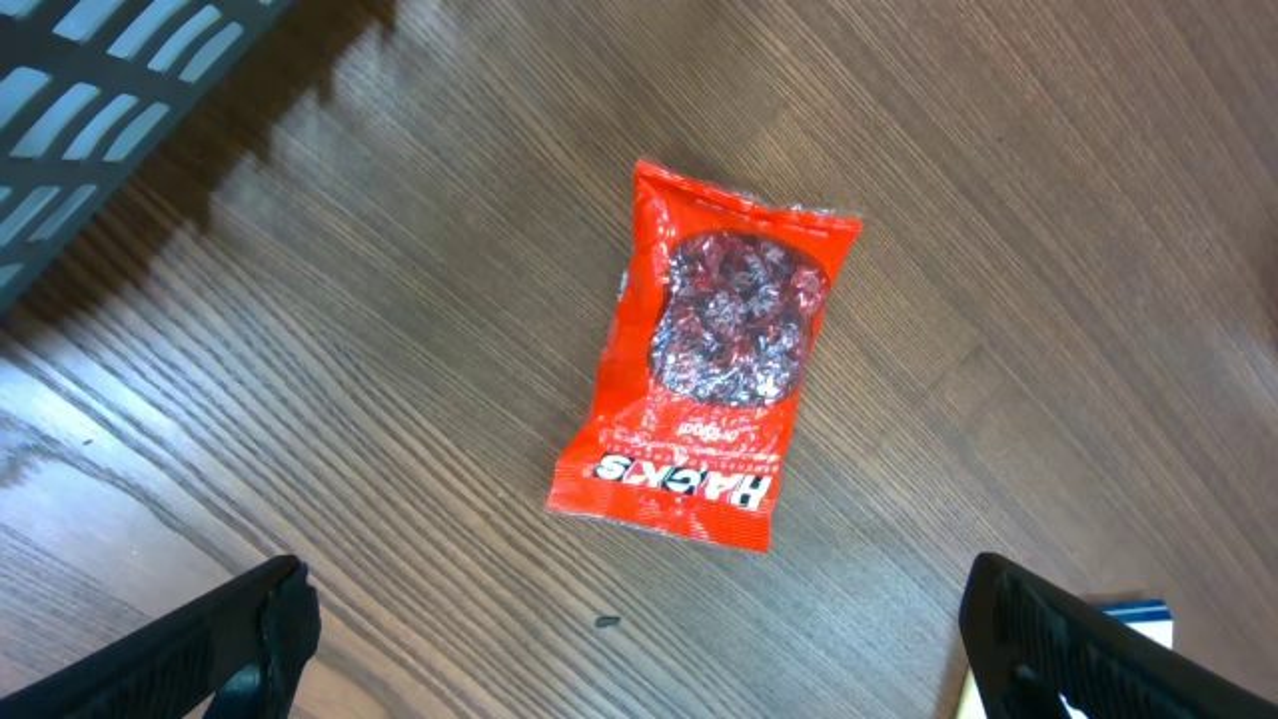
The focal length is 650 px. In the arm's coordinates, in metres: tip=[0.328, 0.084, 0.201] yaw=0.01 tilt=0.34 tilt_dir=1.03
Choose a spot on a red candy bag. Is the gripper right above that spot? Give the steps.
Red candy bag: pixel (667, 468)
Going straight down, the gripper lands at: (554, 357)
Gap right in the picture ≈ 0.051 m
Gap up in the picture ≈ -0.049 m
Picture right, in the arm's axes = (cos(yaw), sin(yaw)) = (cos(0.01), sin(0.01)) = (1.000, 0.010)
Picture up, in the arm's axes = (-sin(yaw), cos(yaw)) = (-0.010, 1.000)
Move = gap right · picture right + gap up · picture up = 0.051 · (1.000, 0.010) + (-0.049) · (-0.010, 1.000) = (0.051, -0.048) m
Goal = tip + move = (0.328, 0.084) + (0.051, -0.048) = (0.379, 0.036) m
Distance to move = √(0.051² + (-0.048)²) = 0.070 m
Lined up (within 0.02 m)? 0.070 ≥ 0.02, so no
